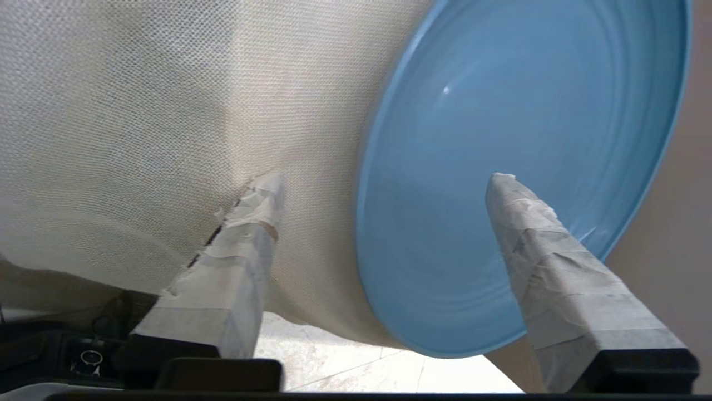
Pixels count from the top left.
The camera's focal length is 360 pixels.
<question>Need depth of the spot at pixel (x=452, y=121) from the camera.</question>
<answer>15.7 cm.</answer>
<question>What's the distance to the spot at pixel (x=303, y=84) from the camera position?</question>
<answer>11.1 cm.</answer>
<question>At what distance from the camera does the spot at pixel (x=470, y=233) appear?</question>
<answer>18.8 cm.</answer>
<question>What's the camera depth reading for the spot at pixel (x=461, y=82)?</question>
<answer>14.9 cm.</answer>
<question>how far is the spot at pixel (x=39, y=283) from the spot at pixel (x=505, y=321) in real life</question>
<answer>63.5 cm.</answer>
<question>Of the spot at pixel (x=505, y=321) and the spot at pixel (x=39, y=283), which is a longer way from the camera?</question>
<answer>The spot at pixel (x=39, y=283).</answer>
